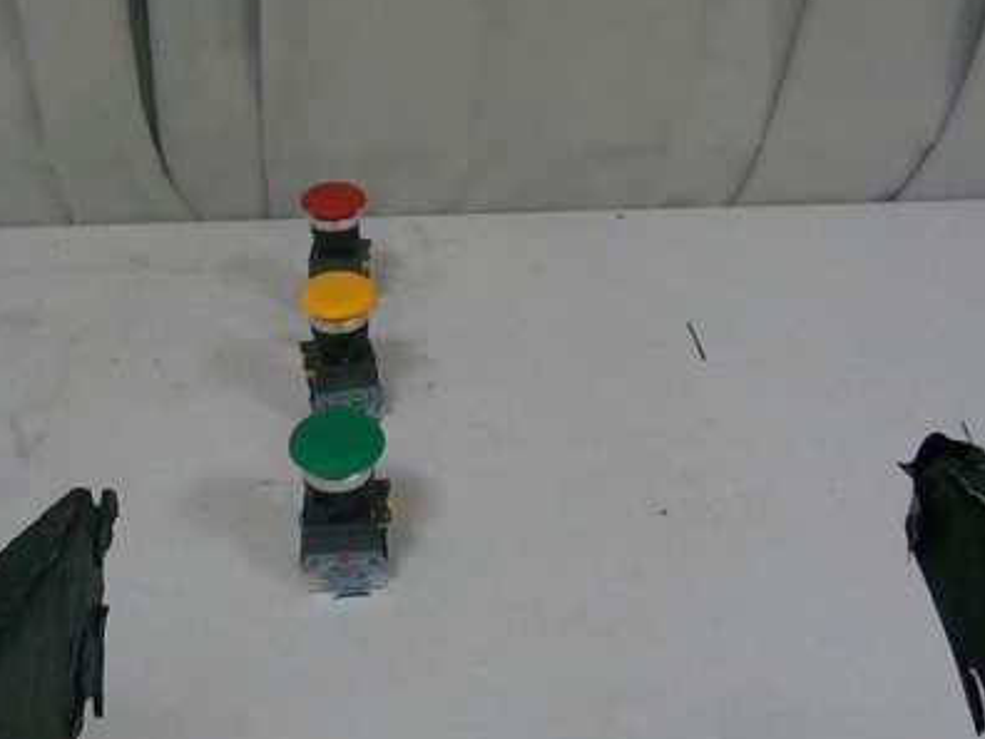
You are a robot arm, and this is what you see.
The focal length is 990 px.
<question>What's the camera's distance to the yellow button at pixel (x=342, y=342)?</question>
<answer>about 48.4 cm</answer>
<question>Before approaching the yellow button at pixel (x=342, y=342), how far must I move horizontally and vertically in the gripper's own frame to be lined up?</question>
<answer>left 3.3 cm, down 20.3 cm</answer>
